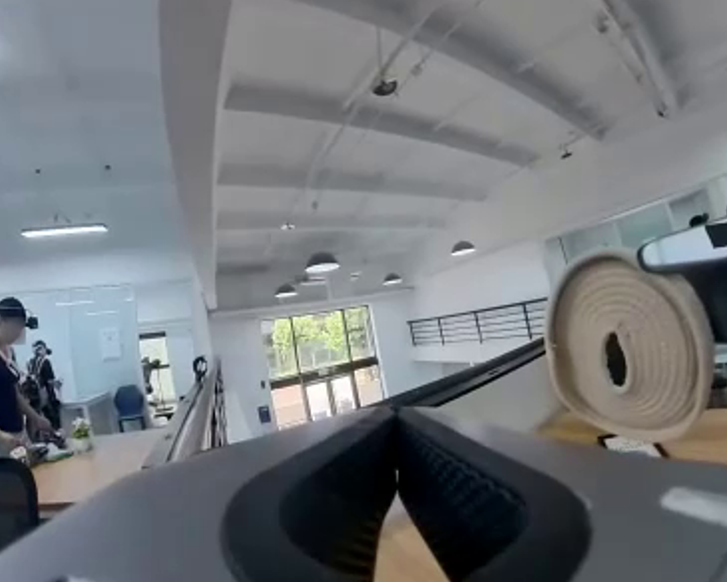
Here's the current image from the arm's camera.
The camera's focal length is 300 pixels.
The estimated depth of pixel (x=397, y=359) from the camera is 7.75 metres.
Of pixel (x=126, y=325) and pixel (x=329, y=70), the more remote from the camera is pixel (x=126, y=325).
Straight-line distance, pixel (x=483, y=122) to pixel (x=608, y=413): 4.84 metres.
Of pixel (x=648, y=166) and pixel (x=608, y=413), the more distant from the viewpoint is pixel (x=648, y=166).
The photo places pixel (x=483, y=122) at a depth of 3.95 metres.
